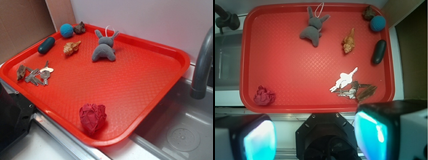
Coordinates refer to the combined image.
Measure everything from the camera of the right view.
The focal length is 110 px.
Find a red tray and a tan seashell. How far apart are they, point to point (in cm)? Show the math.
Red tray: at (314, 83), depth ~ 30.0 cm
Tan seashell: at (348, 41), depth ~ 28.2 cm
Difference in the image plane ~ 14.1 cm
Depth difference = 30.0 - 28.2 = 1.8 cm
Distance = sqrt(difference in the image plane**2 + depth difference**2) = sqrt(14.1**2 + 1.8**2) = 14.2 cm
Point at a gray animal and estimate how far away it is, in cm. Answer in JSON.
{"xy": [313, 27], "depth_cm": 28.1}
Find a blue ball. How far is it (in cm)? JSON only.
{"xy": [377, 23], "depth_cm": 29.1}
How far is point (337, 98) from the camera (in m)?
0.297
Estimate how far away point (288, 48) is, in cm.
30.7
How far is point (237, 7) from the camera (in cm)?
30.2
